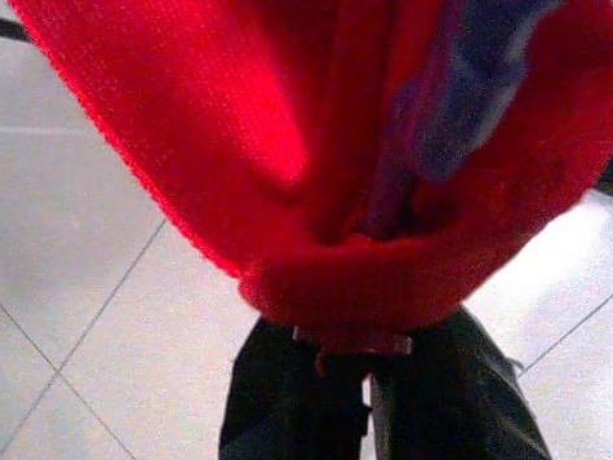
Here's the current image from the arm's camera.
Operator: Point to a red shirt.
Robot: <324, 133>
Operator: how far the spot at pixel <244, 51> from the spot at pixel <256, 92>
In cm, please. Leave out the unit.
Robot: 0.7
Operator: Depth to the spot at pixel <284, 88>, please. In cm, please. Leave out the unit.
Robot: 9.2
